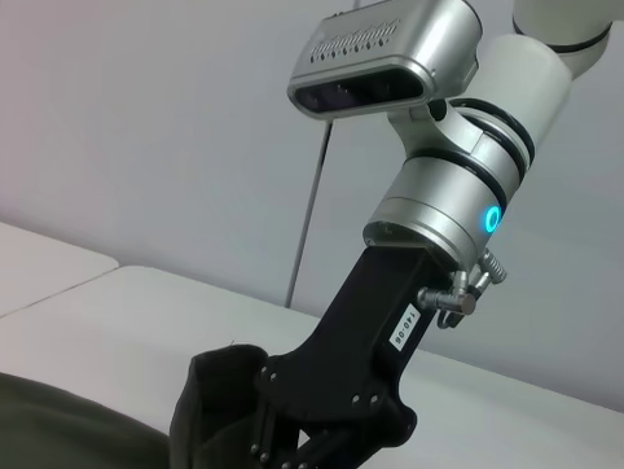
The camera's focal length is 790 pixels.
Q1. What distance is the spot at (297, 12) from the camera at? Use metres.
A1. 0.787

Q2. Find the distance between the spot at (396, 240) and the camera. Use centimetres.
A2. 38.9

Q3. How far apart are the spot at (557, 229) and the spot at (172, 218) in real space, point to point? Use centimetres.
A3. 40.2

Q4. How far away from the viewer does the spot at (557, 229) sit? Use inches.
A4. 30.3

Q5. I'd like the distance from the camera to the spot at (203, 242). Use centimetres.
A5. 85.8

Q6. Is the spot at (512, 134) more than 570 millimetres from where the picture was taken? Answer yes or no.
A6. no

